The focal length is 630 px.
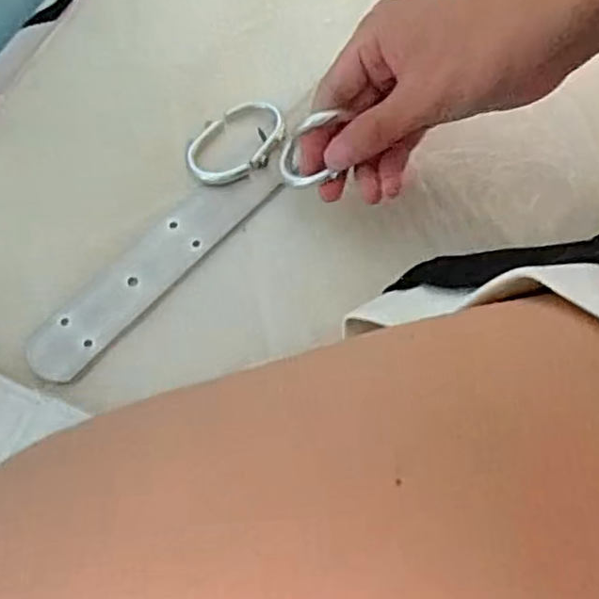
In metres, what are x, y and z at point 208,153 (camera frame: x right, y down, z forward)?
(-0.054, -0.086, 0.375)

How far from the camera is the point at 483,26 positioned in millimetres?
284

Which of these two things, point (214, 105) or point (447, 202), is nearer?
point (447, 202)

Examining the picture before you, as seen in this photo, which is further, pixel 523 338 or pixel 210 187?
pixel 210 187

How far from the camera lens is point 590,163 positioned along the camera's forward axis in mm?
372

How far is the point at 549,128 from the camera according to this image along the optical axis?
377mm

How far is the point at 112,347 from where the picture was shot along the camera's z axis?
310 millimetres

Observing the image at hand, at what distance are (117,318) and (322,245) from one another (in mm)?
115

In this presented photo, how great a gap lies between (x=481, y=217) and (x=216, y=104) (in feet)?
0.616

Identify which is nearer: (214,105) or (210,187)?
(210,187)

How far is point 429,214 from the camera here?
354mm

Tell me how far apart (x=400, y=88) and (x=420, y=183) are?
7.0 centimetres

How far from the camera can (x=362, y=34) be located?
30.0cm

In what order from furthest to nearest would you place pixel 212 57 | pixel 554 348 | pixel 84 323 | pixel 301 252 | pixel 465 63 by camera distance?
1. pixel 212 57
2. pixel 301 252
3. pixel 84 323
4. pixel 465 63
5. pixel 554 348

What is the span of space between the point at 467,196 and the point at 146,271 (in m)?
0.182

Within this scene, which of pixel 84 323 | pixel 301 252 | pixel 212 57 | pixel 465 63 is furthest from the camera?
pixel 212 57

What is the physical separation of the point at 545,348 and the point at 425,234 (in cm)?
19.3

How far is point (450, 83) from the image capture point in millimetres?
285

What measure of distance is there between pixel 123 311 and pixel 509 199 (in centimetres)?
22.1

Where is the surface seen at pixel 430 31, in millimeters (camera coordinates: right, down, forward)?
(59, -121, 291)

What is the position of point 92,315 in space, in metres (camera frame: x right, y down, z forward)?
(-0.103, 0.008, 0.313)

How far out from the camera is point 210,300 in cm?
32.6

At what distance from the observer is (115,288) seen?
0.320 meters
